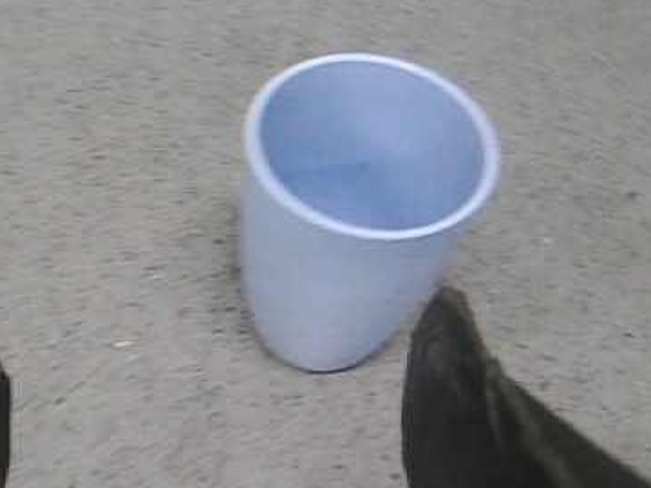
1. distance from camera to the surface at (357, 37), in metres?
0.47 m
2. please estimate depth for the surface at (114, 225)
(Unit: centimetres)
38 cm
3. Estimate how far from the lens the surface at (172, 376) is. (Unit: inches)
13 in
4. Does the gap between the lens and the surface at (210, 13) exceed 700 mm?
no
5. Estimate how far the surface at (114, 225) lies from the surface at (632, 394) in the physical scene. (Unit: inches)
9 in
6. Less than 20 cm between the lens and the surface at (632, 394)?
no
